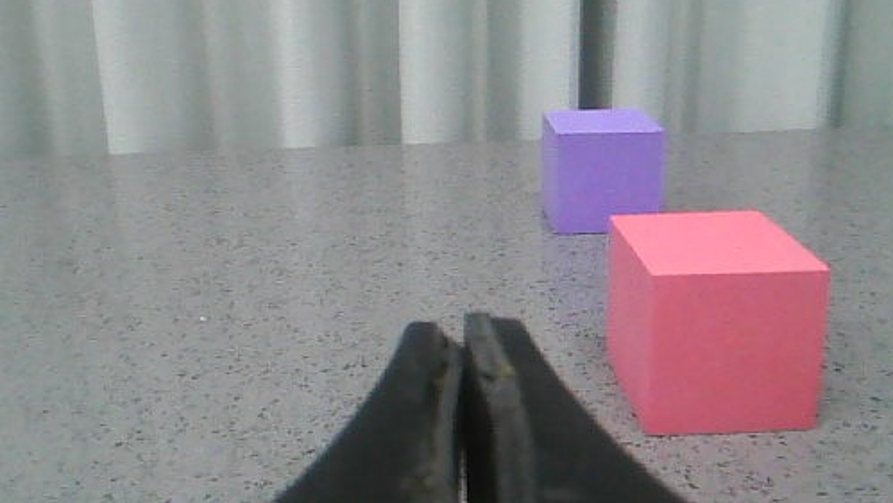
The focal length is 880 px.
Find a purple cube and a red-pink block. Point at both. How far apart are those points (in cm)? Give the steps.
Purple cube: at (603, 156), depth: about 49.5 cm
Red-pink block: at (718, 298), depth: about 29.4 cm
Gap in the image plane: about 5.2 cm
Depth gap = 49.5 - 29.4 = 20.1 cm
Straight-line distance = sqrt(gap in the image plane^2 + depth gap^2) = sqrt(5.2^2 + 20.1^2) = 20.8 cm
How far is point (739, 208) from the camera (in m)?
0.546
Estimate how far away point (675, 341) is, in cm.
29.8
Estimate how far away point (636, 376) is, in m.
0.320
